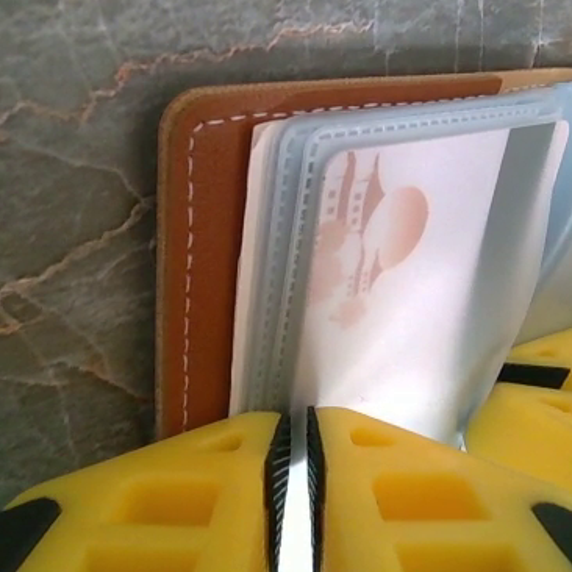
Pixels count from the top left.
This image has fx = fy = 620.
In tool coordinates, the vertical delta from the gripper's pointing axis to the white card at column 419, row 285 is 2 centimetres up.
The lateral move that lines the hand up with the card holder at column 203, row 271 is 1 centimetre to the left.
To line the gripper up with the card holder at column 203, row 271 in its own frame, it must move 3 centimetres up.
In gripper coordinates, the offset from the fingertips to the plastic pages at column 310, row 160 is 0 centimetres to the right, 4 centimetres up and 0 centimetres forward.
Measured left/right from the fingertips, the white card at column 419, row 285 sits 2 centimetres to the right.
